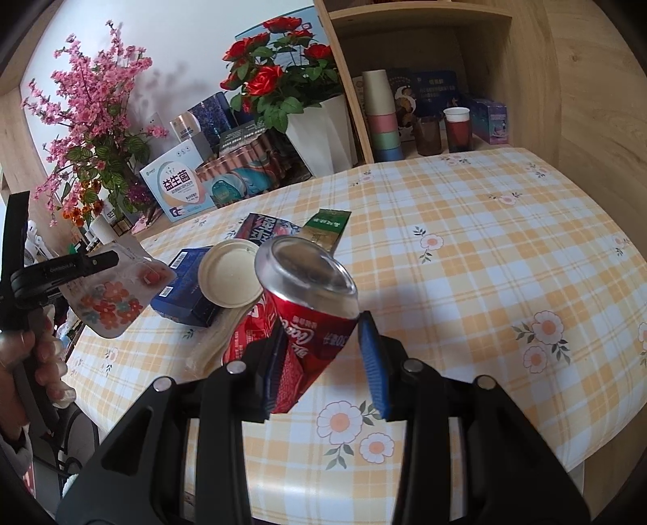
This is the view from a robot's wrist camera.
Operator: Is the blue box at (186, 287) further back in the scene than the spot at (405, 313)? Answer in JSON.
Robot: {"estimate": true}
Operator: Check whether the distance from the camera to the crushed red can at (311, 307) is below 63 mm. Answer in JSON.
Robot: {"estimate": false}
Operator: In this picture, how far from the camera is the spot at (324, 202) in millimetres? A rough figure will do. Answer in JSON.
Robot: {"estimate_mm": 450}
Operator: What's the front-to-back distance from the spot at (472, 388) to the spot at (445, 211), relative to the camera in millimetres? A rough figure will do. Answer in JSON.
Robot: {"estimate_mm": 267}
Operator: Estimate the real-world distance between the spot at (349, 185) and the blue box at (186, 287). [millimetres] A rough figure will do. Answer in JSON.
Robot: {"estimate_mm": 344}
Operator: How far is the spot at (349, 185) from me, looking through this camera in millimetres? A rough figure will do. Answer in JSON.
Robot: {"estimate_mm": 470}
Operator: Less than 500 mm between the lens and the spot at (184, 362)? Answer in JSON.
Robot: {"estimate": true}
